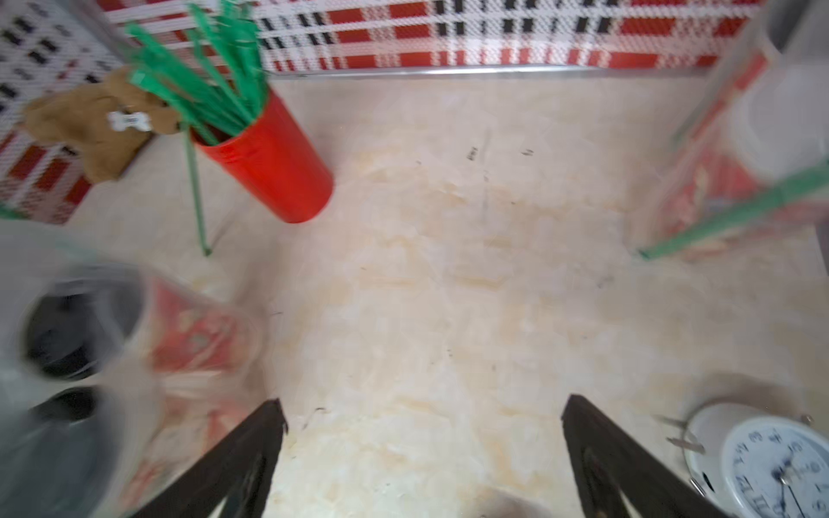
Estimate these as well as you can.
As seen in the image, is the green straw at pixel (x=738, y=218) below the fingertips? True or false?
False.
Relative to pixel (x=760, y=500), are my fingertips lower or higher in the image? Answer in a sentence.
In the image, the fingertips appear higher than pixel (x=760, y=500).
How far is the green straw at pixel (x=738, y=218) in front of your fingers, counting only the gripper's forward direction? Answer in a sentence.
Along where the gripper points, the separation between its tips and the green straw at pixel (x=738, y=218) is 0.139 m.
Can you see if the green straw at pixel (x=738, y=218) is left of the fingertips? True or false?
false
